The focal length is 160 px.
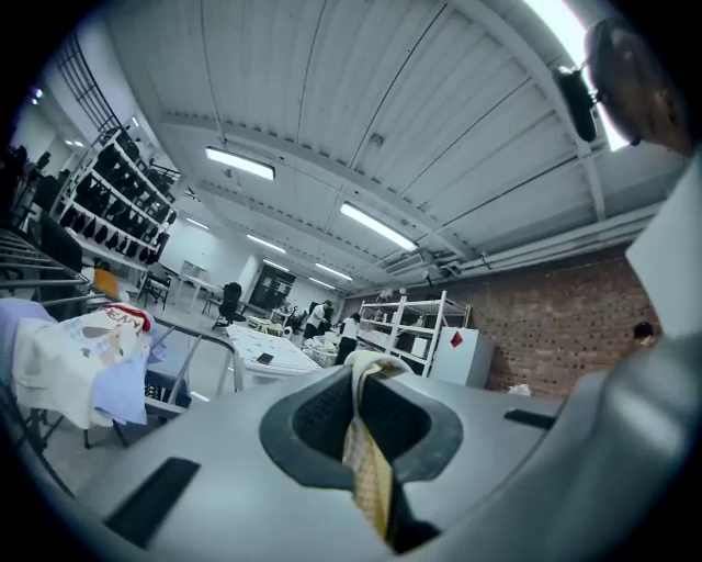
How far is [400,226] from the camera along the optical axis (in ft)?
8.654

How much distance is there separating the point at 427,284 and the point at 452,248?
4.406ft

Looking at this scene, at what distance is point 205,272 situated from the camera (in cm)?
405.5

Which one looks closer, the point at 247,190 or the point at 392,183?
the point at 392,183

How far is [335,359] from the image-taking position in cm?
332.5

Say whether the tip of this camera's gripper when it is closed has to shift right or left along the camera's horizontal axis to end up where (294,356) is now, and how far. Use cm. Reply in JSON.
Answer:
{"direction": "left", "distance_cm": 49.2}

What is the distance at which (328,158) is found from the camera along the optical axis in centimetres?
176.1

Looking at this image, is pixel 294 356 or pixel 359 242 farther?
pixel 359 242

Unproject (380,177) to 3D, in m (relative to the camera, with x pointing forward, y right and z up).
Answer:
(1.854, 0.327, 1.333)

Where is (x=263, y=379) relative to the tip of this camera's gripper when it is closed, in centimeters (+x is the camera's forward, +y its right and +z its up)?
(91.1, -66.9, -65.3)

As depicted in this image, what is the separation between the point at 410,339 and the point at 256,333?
9.567 feet

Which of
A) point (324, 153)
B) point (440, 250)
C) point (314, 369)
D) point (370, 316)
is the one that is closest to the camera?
point (314, 369)

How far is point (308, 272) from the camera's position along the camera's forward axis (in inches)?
202.16

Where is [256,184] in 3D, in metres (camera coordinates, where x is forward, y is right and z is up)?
(2.652, -1.902, 1.911)

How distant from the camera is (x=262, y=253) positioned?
4.748m

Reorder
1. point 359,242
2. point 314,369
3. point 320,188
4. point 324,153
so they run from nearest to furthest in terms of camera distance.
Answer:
point 314,369, point 324,153, point 320,188, point 359,242

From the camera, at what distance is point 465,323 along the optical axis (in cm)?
223.1

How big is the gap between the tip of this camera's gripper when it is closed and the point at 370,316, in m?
4.584

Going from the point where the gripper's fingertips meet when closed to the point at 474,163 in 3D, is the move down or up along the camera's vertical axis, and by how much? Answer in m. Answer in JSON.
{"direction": "up", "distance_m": 1.245}

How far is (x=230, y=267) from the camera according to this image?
4.344 m

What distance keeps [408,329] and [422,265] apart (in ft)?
4.078

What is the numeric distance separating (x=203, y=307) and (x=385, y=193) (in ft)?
18.022

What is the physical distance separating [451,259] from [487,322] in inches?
46.22

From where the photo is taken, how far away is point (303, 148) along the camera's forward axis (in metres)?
1.669

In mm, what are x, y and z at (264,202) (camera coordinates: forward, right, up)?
(3183, -1974, 1789)

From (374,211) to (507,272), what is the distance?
223.8cm

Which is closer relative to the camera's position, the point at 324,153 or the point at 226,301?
the point at 324,153
